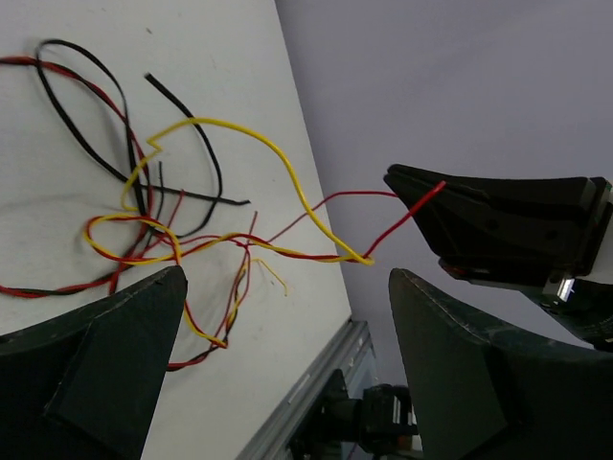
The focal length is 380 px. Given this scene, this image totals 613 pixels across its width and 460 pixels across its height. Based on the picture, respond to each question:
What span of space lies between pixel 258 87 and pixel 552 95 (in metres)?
0.49

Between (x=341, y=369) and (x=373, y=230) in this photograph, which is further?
(x=373, y=230)

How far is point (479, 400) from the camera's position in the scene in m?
0.07

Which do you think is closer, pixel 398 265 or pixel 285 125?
pixel 285 125

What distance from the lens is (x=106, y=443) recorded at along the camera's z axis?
93 mm

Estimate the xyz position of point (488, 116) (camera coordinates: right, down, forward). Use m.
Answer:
(0.342, -0.211, 0.672)

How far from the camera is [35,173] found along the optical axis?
279mm

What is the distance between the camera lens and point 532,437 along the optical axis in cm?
6.2

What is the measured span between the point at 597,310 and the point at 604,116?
509mm

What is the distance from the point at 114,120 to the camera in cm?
35.1

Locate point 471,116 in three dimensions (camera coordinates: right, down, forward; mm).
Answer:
(316, -214, 684)

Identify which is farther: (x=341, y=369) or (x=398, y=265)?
(x=398, y=265)

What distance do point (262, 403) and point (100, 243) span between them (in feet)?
0.94

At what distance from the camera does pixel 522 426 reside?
0.06m

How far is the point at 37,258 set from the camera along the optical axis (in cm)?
27.0

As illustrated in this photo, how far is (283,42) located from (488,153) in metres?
0.45

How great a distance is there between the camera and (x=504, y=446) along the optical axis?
0.231ft
